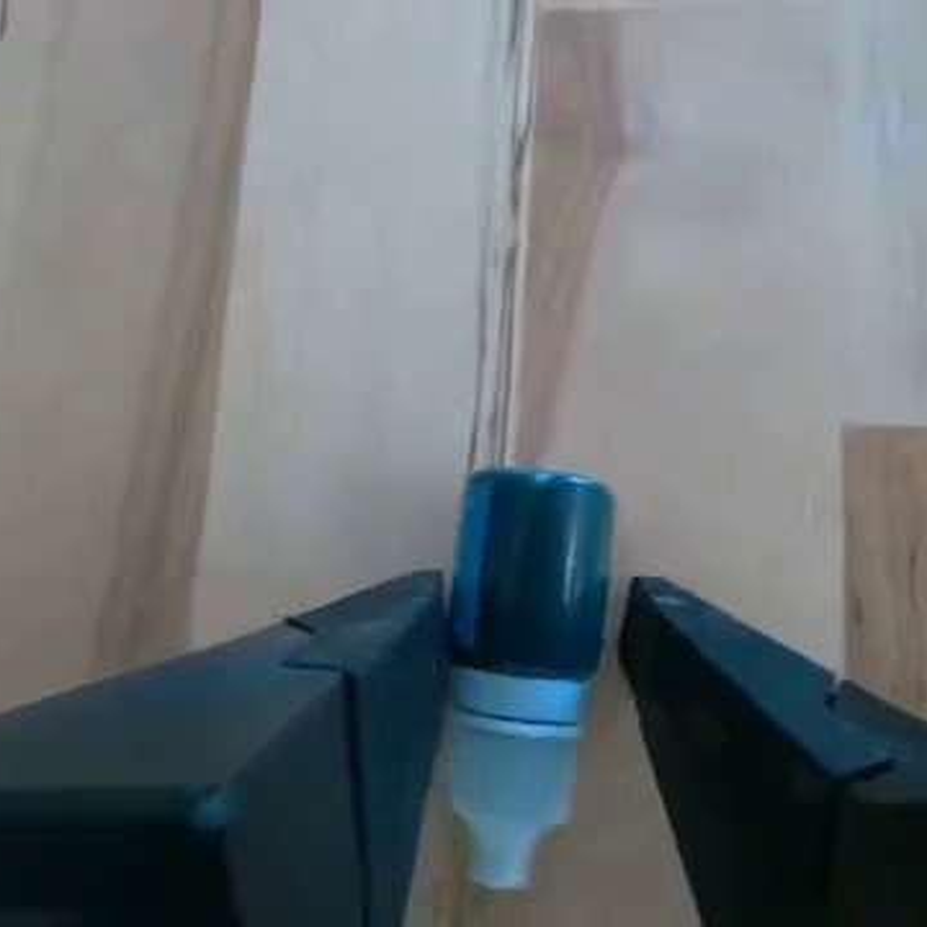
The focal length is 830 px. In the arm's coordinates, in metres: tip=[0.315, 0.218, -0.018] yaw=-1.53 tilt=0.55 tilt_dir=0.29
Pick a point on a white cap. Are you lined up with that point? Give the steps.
White cap: at (513, 768)
Going straight down, the gripper lands at: (550, 604)
Error right in the image ~ -0.002 m
Error up in the image ~ -0.016 m
Image right, in the arm's axes = (cos(yaw), sin(yaw)) = (cos(-1.53), sin(-1.53)) = (0.041, -0.999)
Image up, in the arm's axes = (-sin(yaw), cos(yaw)) = (0.999, 0.041)
Move = error right * image right + error up * image up = -0.002 * (0.041, -0.999) + (-0.016) * (0.999, 0.041) = (-0.016, 0.001) m
Goal = tip + move = (0.315, 0.218) + (-0.016, 0.001) = (0.299, 0.219) m
Distance to move = sqrt((-0.016)**2 + 0.001**2) = 0.016 m
Lined up (within 0.02 m)? 0.016 < 0.02, so yes
